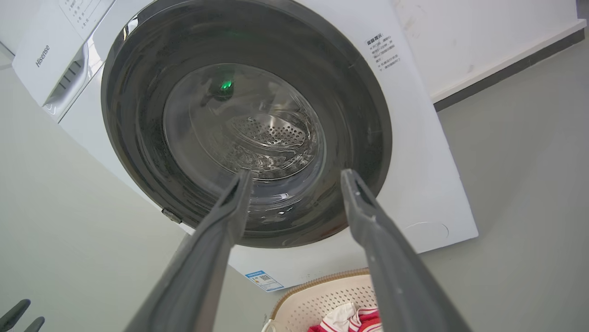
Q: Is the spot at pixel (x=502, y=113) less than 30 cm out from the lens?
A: No.
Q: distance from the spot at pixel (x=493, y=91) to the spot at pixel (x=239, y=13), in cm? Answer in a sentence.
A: Taking depth into account, the spot at pixel (x=493, y=91) and the spot at pixel (x=239, y=13) are 101.0 cm apart.
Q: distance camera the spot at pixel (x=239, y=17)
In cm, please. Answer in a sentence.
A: The depth of the spot at pixel (x=239, y=17) is 27.5 cm.
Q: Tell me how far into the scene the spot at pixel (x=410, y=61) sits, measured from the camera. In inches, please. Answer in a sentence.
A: The spot at pixel (x=410, y=61) sits 12.3 in from the camera.
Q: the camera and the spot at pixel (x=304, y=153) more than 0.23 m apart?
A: Yes.
